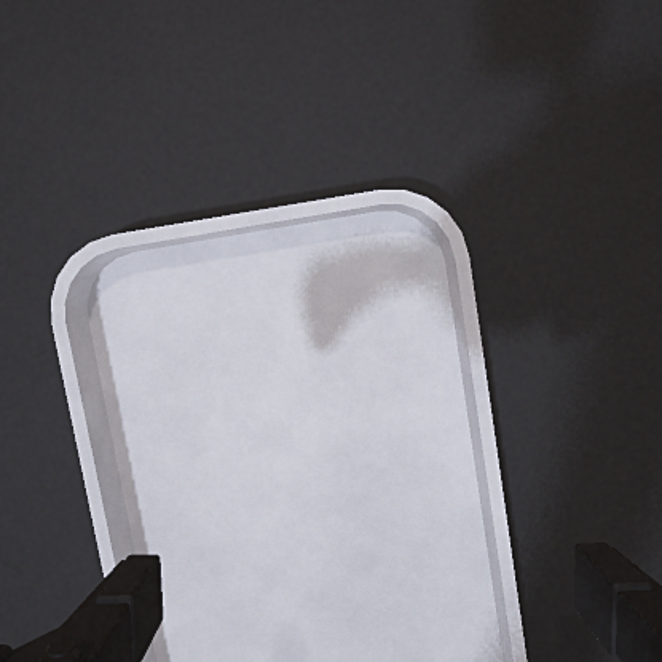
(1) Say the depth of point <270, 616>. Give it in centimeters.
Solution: Around 27.3 cm
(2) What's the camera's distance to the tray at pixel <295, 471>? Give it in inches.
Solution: Around 10.5 in
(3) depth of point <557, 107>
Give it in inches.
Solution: Around 10.0 in
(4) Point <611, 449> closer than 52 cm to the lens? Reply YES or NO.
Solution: YES
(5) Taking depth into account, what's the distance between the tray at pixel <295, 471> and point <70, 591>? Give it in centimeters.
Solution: Around 13.9 cm
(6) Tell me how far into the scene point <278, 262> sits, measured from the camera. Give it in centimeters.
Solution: Around 25.7 cm
